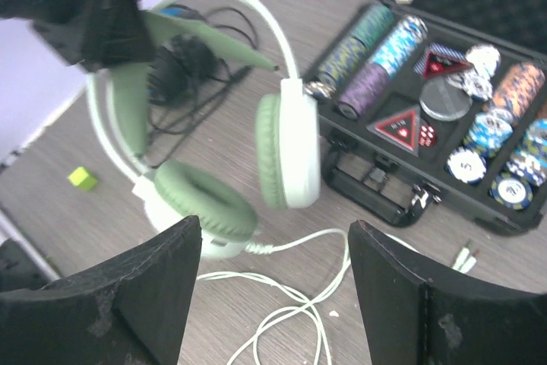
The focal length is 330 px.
1. If the black headphones were pushed a little toward the right edge of the frame, would it get farther from the centre?
no
2. If this photo were mirrored horizontally, on which side of the black headphones would the gripper appear, left or right?
left
